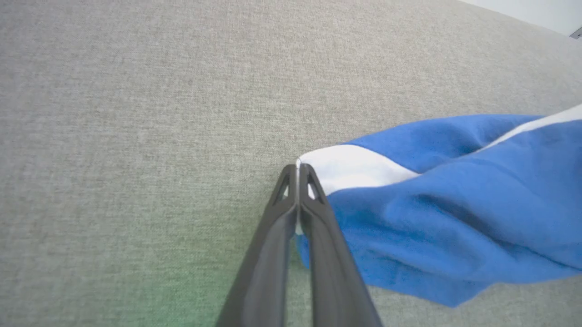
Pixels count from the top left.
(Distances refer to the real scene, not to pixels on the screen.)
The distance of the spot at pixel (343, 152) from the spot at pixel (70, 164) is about 13 centimeters.
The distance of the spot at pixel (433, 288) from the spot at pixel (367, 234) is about 5 centimeters.
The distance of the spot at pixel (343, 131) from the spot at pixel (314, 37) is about 8 centimeters.
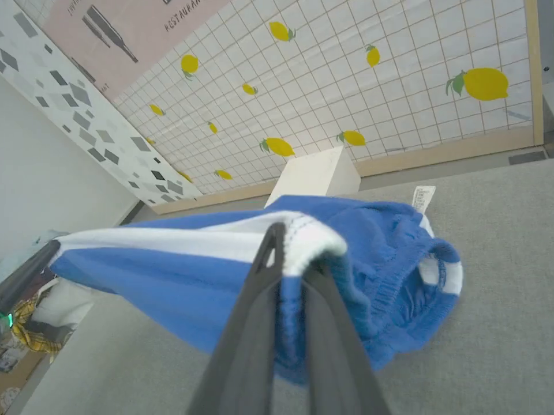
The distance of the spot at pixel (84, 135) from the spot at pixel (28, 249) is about 59 centimeters.
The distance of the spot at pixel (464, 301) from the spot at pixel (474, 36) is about 59 centimeters.
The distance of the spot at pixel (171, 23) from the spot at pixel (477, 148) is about 87 centimeters.
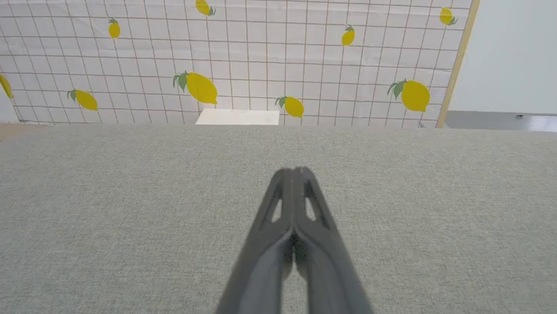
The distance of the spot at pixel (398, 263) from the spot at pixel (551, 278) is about 11 centimeters.
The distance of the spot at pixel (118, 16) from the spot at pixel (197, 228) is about 75 centimeters.
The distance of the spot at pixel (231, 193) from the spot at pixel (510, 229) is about 24 centimeters.
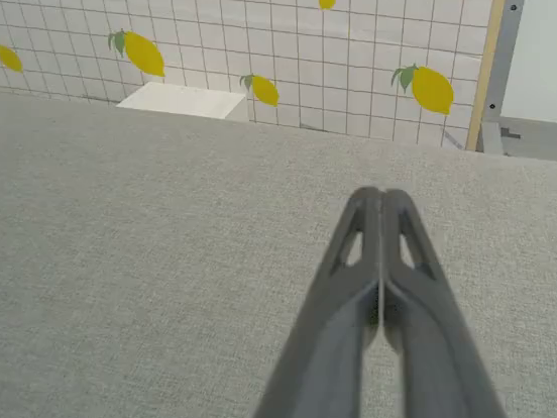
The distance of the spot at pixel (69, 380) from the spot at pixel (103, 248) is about 9 centimeters.
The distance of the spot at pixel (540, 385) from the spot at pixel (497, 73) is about 87 centimeters.
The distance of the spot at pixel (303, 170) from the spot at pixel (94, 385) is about 21 centimeters.
